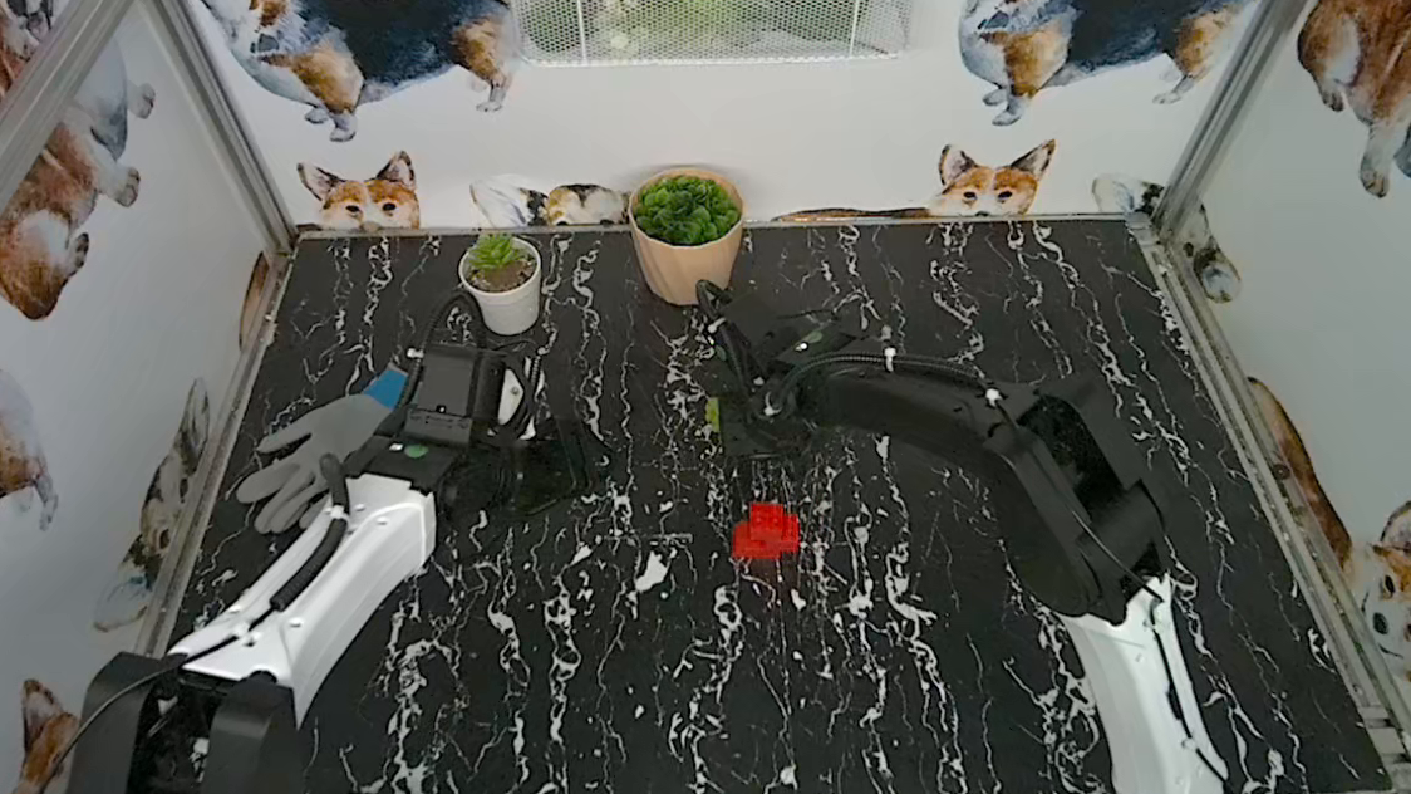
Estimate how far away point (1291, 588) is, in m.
0.922
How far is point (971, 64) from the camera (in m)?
1.116
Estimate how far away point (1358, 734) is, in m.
0.839
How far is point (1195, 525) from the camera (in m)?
0.970
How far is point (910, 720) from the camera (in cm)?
84.6
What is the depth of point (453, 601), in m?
0.917
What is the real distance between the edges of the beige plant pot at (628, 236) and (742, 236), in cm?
13.1
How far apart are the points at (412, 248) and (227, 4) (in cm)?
35.9
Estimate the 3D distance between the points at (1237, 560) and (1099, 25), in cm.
59.7
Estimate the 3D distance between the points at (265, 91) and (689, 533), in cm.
71.6
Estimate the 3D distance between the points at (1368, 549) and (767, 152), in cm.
78.3
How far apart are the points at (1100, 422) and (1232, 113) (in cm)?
72.3
